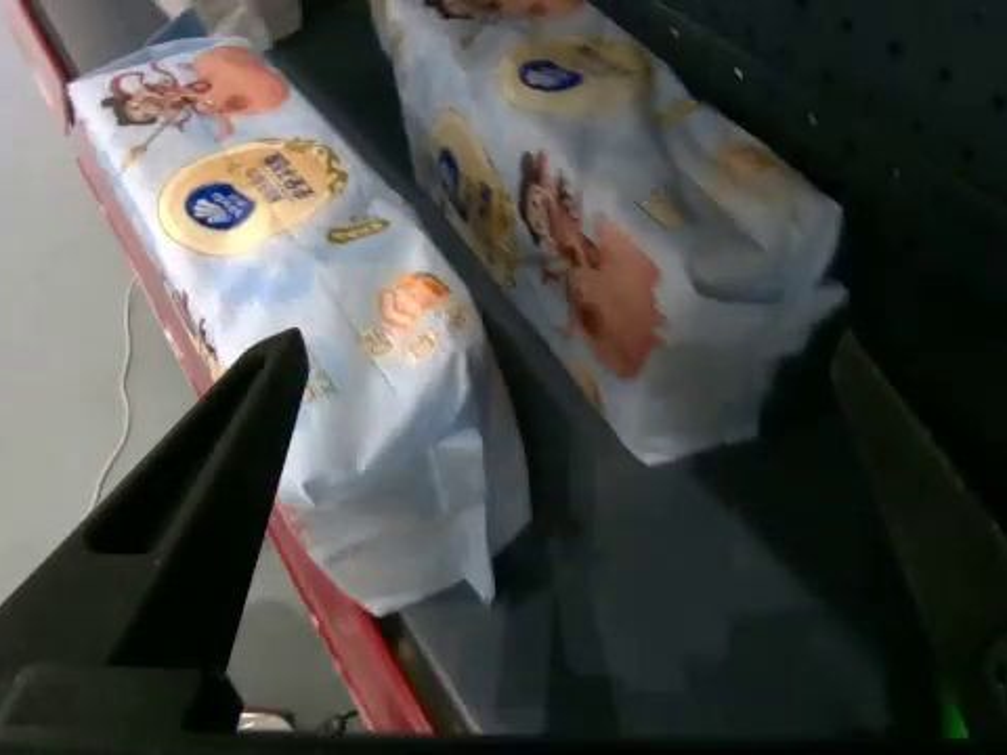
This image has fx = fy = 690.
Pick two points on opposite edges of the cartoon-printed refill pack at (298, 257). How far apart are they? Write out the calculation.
True size ~ 25.5 cm
Opposite edges: (182, 41), (481, 597)
Apparent size = sqrt((481 - 182)**2 + (597 - 41)**2) = 631 px
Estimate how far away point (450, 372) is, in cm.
18.9
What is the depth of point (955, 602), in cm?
8.7
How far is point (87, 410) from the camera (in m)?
1.28
